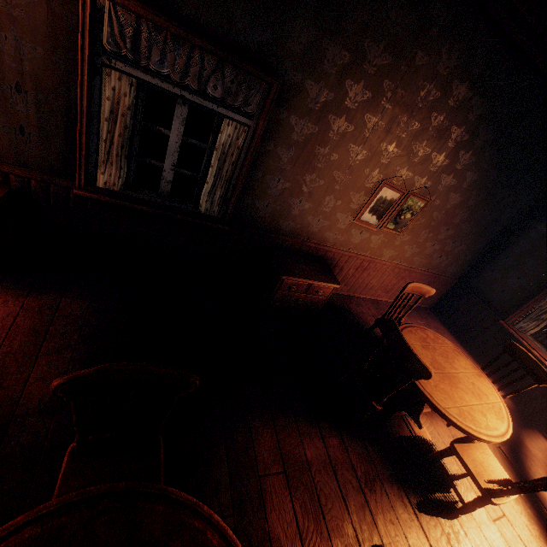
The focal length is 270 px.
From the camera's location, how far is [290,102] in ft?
9.04

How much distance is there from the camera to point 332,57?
2.59 metres

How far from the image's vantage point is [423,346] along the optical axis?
326 cm

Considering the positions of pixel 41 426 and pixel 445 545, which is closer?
pixel 41 426

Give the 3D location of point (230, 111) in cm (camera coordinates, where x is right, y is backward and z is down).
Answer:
(-41, -263, -156)

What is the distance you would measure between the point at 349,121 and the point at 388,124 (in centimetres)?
51

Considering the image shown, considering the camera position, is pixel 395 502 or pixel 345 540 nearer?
pixel 345 540

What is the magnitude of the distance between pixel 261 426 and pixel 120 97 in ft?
10.5

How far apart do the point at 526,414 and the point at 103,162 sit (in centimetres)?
696

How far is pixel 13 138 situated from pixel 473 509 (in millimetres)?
5276

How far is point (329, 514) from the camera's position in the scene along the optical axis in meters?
2.23

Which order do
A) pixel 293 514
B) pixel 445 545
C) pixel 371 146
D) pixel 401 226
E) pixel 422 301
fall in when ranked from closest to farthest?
pixel 293 514
pixel 445 545
pixel 371 146
pixel 401 226
pixel 422 301

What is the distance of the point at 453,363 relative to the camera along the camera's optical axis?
3.25 meters

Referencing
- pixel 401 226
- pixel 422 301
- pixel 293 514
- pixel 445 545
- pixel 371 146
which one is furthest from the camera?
pixel 422 301

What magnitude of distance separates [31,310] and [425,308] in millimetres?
6589

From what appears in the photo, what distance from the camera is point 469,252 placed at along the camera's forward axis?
17.1 feet

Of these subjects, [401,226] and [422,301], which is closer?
[401,226]

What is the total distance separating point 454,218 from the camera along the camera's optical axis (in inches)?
177

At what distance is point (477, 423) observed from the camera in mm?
2613

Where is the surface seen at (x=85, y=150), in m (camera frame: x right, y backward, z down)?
(-1.73, -2.52, -1.13)

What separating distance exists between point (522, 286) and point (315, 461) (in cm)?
486

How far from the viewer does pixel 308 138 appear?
304 cm

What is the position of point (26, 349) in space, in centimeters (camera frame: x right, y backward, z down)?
(-201, -223, 62)
